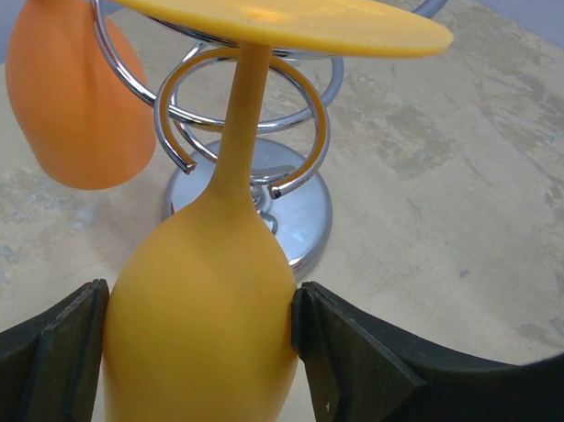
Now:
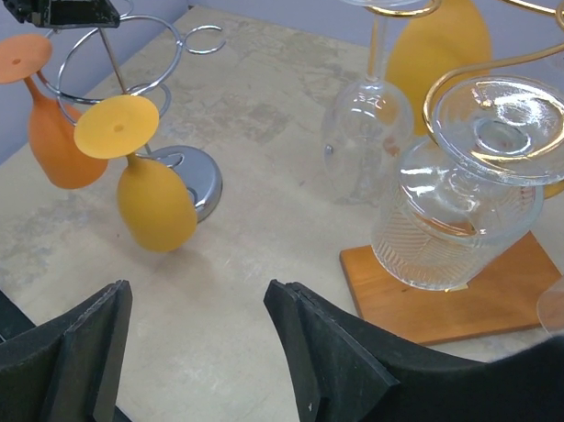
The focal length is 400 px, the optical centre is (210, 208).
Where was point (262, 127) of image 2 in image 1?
[407, 146]
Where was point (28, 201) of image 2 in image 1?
[5, 152]
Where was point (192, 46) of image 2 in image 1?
out of view
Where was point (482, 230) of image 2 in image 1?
out of view
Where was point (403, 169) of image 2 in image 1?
out of view
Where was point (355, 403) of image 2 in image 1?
on the gripper
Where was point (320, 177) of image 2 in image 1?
[495, 272]
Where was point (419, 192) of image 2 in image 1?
out of view
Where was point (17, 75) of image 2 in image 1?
out of view
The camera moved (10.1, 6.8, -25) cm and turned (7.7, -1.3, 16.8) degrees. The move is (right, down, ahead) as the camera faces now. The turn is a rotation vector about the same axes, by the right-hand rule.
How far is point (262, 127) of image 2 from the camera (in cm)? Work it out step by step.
Match in image 1: (407, 146)
Lens distortion: small
With the camera's turn undone = (407, 146) rotated by (-7.7, 1.3, -16.8) degrees = (396, 144)
Disparity in x = 396 − 262 = 134 px
Pixels from centre = 396 − 210 = 186 px
Depth = (focal length × move right − pixels from centre × move ahead) ÷ disparity = (400 × 10.1 − 186 × (-25)) ÷ 134 = (4040 − (-4650)) ÷ 134 = 8690 ÷ 134 = 64.9 cm
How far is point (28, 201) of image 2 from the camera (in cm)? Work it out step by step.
Match in image 1: (5, 152)
Lens distortion: small
With the camera's turn undone = (5, 152) rotated by (-7.7, 1.3, -16.8) degrees = (17, 265)
Disparity in y = 265 − 201 = 64 px
Pixels from centre = 265 − 208 = 57 px
Depth = (focal length × move down − pixels from centre × move ahead) ÷ disparity = (400 × 6.8 − 57 × (-25)) ÷ 64 = (2720 − (-1425)) ÷ 64 = 4145 ÷ 64 = 64.8 cm
